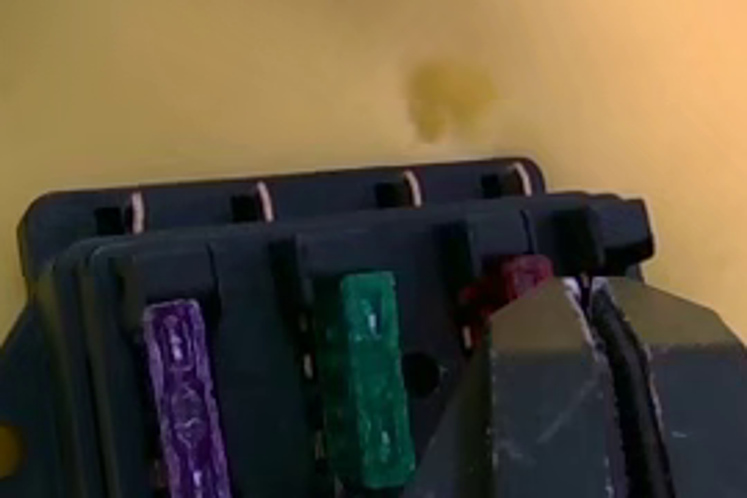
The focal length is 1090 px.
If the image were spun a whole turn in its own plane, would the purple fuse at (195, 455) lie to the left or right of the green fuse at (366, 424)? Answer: left
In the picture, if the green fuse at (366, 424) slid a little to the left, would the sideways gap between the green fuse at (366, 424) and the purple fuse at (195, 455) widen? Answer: no
